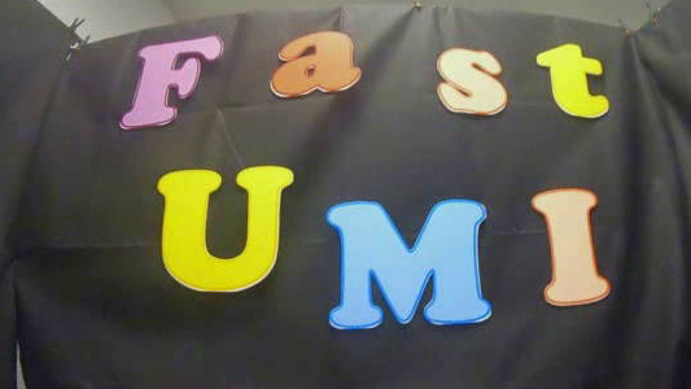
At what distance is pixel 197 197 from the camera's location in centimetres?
99.9

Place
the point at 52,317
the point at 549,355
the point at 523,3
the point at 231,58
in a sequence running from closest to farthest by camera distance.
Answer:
the point at 549,355
the point at 52,317
the point at 231,58
the point at 523,3

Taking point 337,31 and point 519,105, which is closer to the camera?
point 519,105

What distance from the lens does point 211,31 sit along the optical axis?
1193mm

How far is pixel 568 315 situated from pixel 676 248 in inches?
12.42

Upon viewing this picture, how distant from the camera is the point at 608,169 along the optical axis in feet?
2.991

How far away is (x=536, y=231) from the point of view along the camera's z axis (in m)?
0.895

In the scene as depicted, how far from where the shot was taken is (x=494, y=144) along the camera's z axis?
0.977 m

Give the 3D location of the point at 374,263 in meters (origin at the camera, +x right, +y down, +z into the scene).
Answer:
(0.061, 0.172, 0.912)

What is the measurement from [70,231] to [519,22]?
1425 millimetres

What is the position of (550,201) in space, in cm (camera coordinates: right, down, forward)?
(47.1, 0.6, 90.7)

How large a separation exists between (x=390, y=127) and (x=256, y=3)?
1906 millimetres

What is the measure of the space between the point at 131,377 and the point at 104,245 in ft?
1.258

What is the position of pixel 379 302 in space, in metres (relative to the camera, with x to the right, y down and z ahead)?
(0.070, 0.266, 0.885)

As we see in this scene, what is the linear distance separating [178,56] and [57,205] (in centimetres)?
59.6

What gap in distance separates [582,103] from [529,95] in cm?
15.0

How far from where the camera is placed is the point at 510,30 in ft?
3.603

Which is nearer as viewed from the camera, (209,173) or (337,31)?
(209,173)

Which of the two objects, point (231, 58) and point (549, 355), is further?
point (231, 58)

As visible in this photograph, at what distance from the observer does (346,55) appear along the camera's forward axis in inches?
43.52

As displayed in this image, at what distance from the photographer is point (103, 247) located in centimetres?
96.9

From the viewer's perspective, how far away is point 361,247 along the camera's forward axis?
0.928 m

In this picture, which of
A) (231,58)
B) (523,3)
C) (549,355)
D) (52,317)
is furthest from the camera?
(523,3)
